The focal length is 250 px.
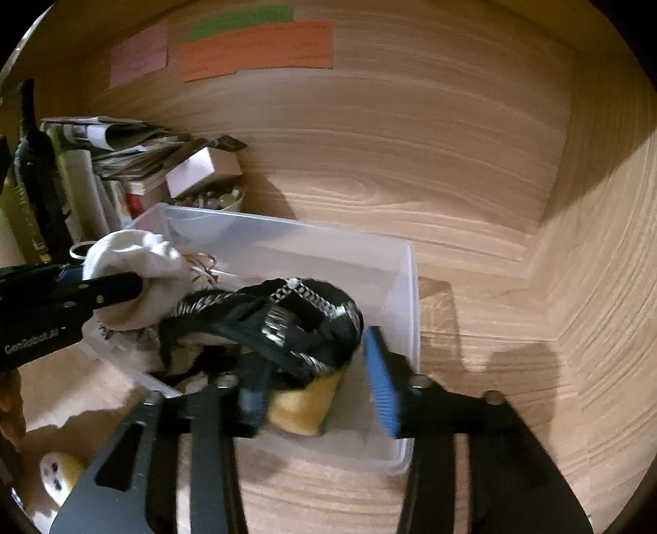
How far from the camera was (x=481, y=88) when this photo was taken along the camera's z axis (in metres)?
0.189

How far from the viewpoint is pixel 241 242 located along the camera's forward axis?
226mm

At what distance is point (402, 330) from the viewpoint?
139mm

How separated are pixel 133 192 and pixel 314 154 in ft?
0.751

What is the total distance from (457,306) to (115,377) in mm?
336

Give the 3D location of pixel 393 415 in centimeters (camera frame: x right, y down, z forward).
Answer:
(2.3, 4.6, 7.0)

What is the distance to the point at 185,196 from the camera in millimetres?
266

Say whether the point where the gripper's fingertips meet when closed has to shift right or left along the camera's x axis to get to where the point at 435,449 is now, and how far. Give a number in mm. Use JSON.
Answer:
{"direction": "right", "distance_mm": 28}

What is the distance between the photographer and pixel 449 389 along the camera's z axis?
169mm

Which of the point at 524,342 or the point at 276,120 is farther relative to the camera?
the point at 276,120

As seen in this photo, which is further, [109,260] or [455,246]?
[455,246]

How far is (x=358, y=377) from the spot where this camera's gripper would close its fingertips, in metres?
0.069

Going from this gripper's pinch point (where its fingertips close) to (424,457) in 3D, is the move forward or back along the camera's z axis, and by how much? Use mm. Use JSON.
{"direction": "back", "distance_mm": 81}

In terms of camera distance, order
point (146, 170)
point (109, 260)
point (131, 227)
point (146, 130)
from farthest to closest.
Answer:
point (146, 130)
point (146, 170)
point (131, 227)
point (109, 260)

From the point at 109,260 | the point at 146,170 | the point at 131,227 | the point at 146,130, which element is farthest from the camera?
the point at 146,130

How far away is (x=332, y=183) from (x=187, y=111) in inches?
9.12

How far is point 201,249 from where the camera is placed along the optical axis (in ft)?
0.802

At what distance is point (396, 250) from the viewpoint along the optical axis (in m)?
0.191

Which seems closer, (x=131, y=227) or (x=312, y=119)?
(x=131, y=227)

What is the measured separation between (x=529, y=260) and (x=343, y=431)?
1.129 feet

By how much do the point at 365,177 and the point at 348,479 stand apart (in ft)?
0.995

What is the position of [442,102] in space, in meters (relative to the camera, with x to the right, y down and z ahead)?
(0.134, -0.190, 0.215)

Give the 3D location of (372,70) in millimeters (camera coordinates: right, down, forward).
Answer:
(54, -220, 210)

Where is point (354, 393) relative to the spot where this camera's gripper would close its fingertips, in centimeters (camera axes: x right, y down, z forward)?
(2.2, 5.1, 3.8)

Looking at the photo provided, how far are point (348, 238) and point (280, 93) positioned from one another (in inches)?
7.92

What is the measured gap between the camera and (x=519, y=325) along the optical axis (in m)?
0.218

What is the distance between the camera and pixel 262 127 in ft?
0.894
